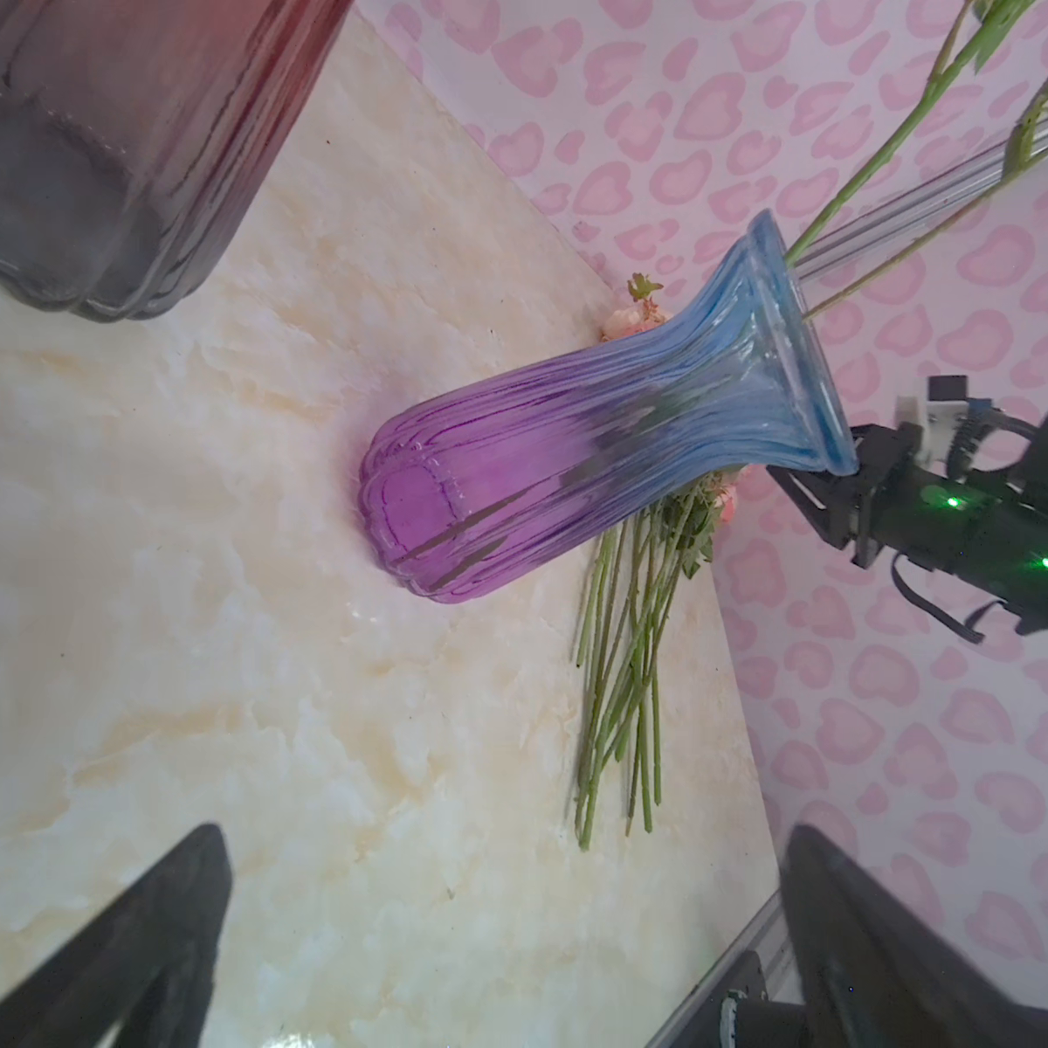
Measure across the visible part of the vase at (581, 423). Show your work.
Actual size ≈ 21.4 cm
Edge pixels: (360, 504), (816, 338)
Size in the image = sqrt((816 - 360)^2 + (504 - 338)^2) = 485 px
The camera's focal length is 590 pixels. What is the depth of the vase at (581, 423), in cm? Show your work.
Distance from the camera = focal length * actual size / size in the image = 590 * 21.4 / 485 = 26.0 cm
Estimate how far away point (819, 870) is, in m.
0.084
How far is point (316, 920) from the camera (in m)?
0.237
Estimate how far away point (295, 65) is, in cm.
16.9
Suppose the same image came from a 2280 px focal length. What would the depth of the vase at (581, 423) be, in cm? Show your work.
Distance from the camera = focal length * actual size / size in the image = 2280 * 21.4 / 485 = 100.6 cm
